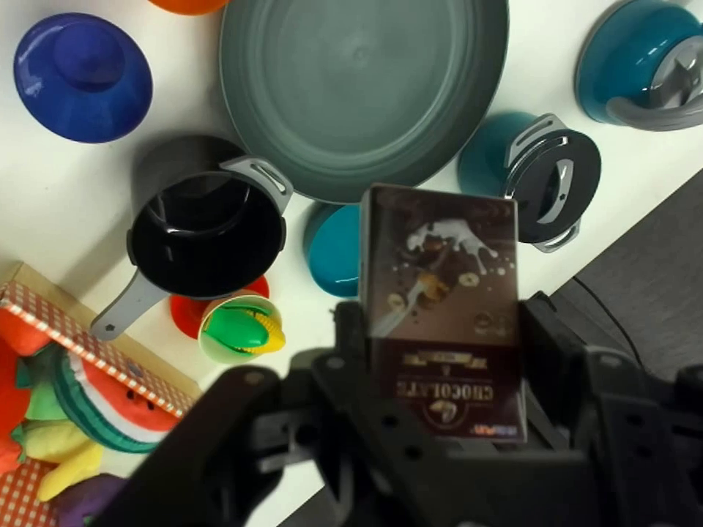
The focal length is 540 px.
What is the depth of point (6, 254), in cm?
44.1
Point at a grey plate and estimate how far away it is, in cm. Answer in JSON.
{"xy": [359, 77], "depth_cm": 47.4}
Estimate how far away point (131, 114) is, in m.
0.36
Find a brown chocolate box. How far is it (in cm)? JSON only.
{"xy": [440, 240], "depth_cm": 15.5}
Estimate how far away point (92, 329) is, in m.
0.43
